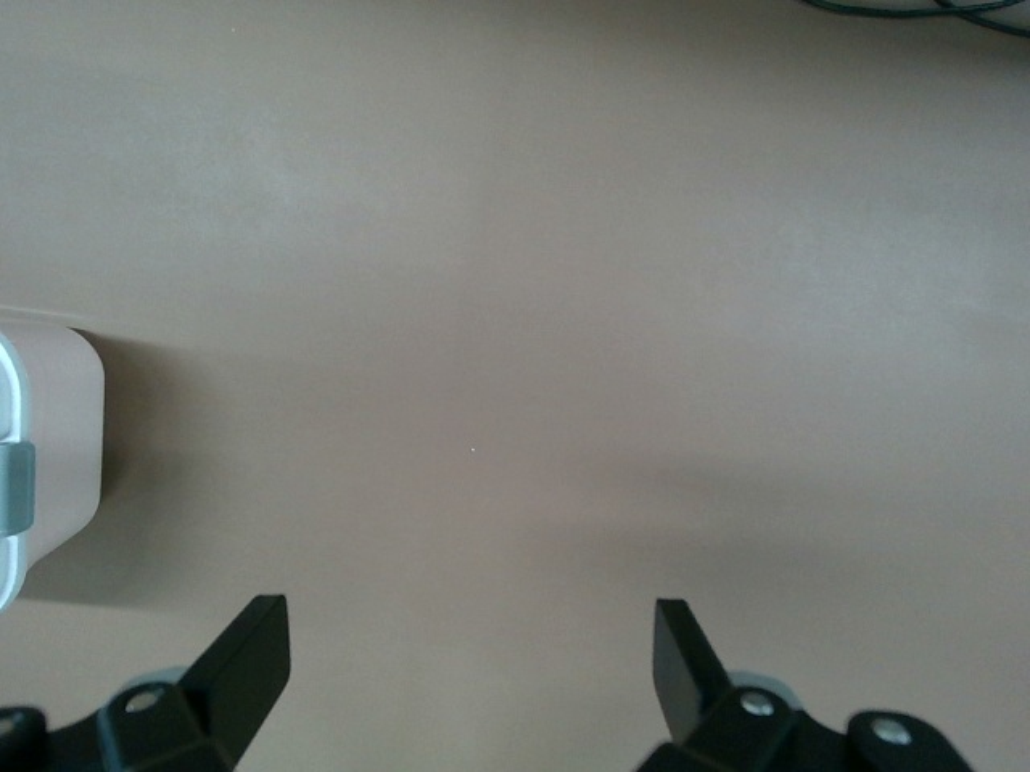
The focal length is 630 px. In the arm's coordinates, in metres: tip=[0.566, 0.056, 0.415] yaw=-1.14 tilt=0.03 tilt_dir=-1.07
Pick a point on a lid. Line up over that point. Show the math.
Lid: at (16, 449)
Spot straight below the gripper: (489, 402)
Error right in the picture ≈ -0.320 m
Error up in the picture ≈ -0.005 m
Picture right, in the arm's axes = (cos(yaw), sin(yaw)) = (cos(-1.14), sin(-1.14)) = (0.418, -0.909)
Picture up, in the arm's axes = (-sin(yaw), cos(yaw)) = (0.909, 0.418)
Move = error right × picture right + error up × picture up = -0.320 × (0.418, -0.909) + (-0.005) × (0.909, 0.418) = (-0.138, 0.289) m
Target = tip + move = (0.566, 0.056) + (-0.138, 0.289) = (0.428, 0.345) m
Length of the move = √((-0.138)² + 0.289²) = 0.320 m
Lined up before moving (within 0.02 m)? 0.320 ≥ 0.02, so no
